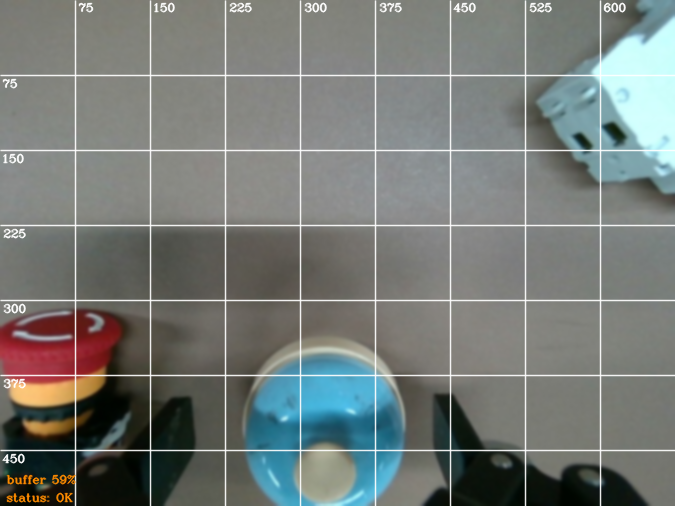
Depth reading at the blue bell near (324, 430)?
Roughly 13.3 centimeters.
